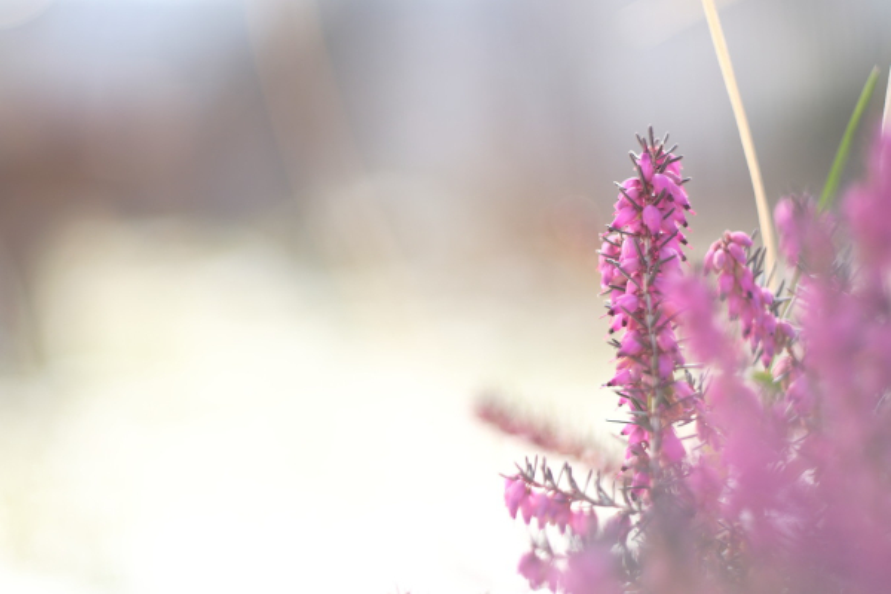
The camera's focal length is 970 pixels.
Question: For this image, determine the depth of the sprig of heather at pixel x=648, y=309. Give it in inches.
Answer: 6.5

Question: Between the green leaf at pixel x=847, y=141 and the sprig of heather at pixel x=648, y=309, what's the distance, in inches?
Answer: 4.3

